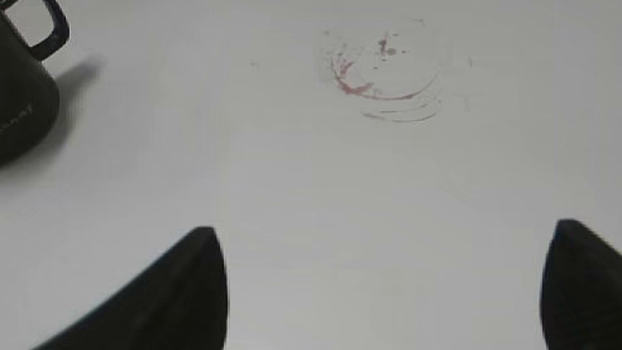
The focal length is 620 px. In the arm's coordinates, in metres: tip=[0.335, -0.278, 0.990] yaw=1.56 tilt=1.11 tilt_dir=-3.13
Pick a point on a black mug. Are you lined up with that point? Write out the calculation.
Black mug: at (22, 92)
Going straight down, the gripper lands: below the picture
Offset right in the picture ≈ -0.224 m
Offset up in the picture ≈ 0.214 m
Picture right, in the arm's axes = (cos(yaw), sin(yaw)) = (cos(1.56), sin(1.56)) = (0.011, 1.000)
Picture up, in the arm's axes = (-sin(yaw), cos(yaw)) = (-1.000, 0.011)
Move = offset right × picture right + offset up × picture up = -0.224 × (0.011, 1.000) + 0.214 × (-1.000, 0.011) = (-0.216, -0.222) m
New position = tip + move = (0.335, -0.278) + (-0.216, -0.222) = (0.119, -0.500) m
Length of the move = √((-0.216)² + (-0.222)²) = 0.310 m
Lined up (within 0.02 m)? 0.310 ≥ 0.02, so no
